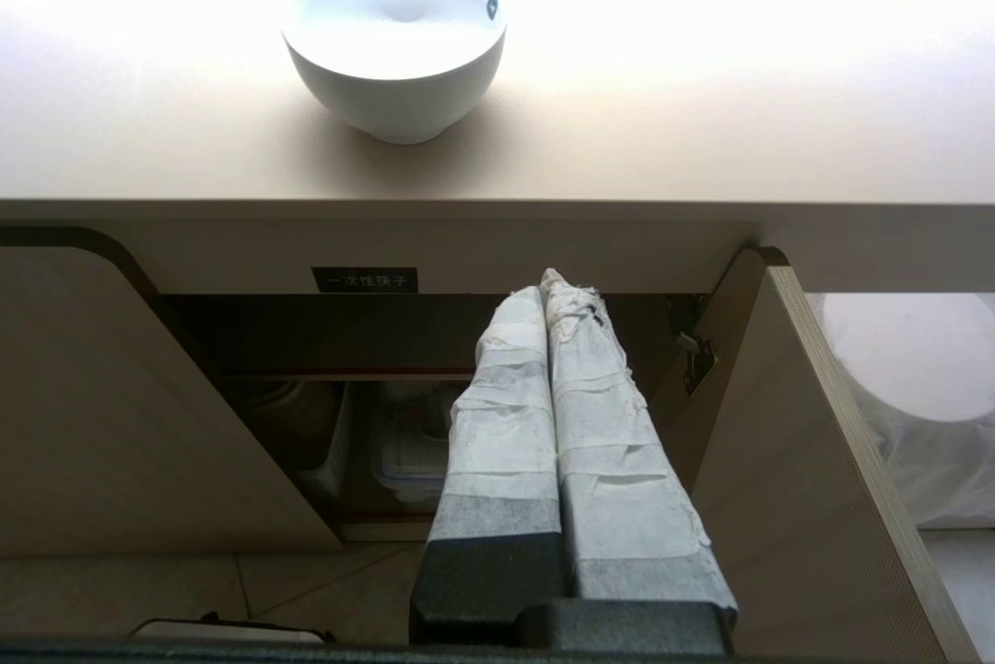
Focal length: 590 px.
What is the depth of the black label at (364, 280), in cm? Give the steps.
True span ≈ 7.0 cm
Opposite edges: (315, 280), (417, 281)
Span in the image = √((417 − 315)² + (281 − 280)²) = 102 px
Distance = focal length × true span / span in the image = 590 × 7.0 / 102 = 40.5 cm
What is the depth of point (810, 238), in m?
0.371
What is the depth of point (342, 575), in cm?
119.4
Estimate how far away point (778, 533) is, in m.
0.380
